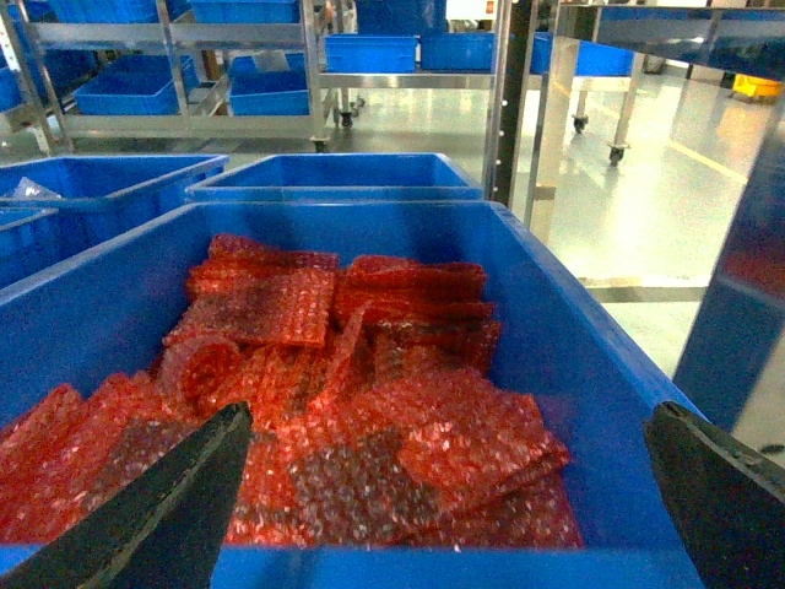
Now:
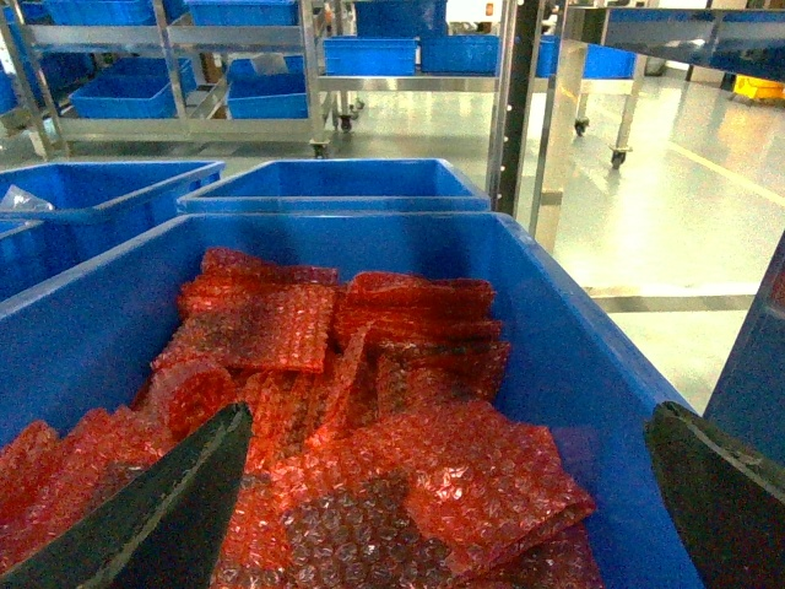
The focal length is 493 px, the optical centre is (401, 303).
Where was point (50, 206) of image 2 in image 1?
[61, 197]
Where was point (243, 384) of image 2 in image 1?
[250, 356]
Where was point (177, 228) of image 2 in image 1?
[184, 216]
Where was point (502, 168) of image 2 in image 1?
[497, 162]
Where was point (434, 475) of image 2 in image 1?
[425, 429]
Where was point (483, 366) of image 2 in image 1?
[476, 344]
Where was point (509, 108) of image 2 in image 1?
[504, 103]
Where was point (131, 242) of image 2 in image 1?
[144, 226]
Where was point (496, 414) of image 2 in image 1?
[483, 379]
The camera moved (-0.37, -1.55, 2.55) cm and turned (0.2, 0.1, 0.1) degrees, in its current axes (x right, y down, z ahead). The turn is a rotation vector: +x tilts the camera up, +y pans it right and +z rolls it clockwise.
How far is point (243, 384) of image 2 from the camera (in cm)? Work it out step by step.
Match in image 1: (250, 356)
Lens distortion: small
With the camera's turn undone = (250, 356) rotated by (-0.2, -0.1, -0.1) degrees = (249, 358)
Shift in y = 358 - 384 = -26 px
Pixels from centre = 358 - 303 = 55 px
Depth = (focal length × move down - pixels from centre × move ahead) / shift = (493 × (-1.55) - 55 × 2.55) / (-26) = (-764.15 - 140.25) / (-26) = -904.4 / (-26) = 34.8 cm
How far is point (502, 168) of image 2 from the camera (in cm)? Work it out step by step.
Match in image 1: (497, 162)
Lens distortion: small
With the camera's turn undone = (497, 162) rotated by (-0.2, -0.1, -0.1) degrees = (496, 164)
Shift in x = 496 - 502 = -6 px, too small to triangulate
Depth by eye ≈ 79.3 cm
